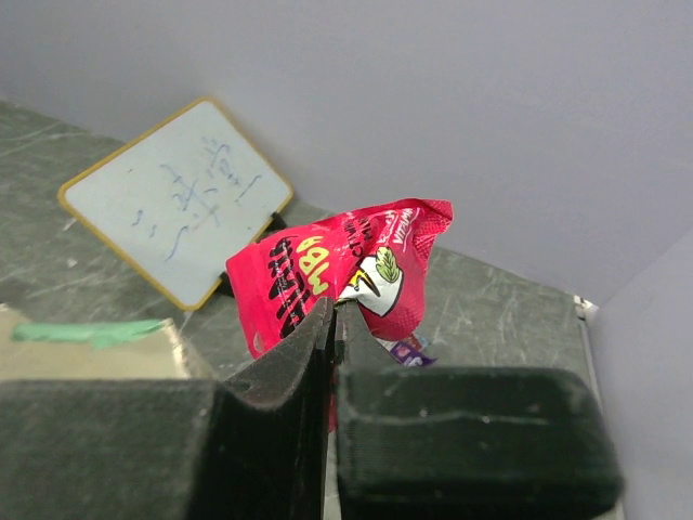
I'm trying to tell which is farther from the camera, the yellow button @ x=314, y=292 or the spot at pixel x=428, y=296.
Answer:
I can't see the yellow button here.
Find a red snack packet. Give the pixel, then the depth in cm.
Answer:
x=352, y=276, 15 cm
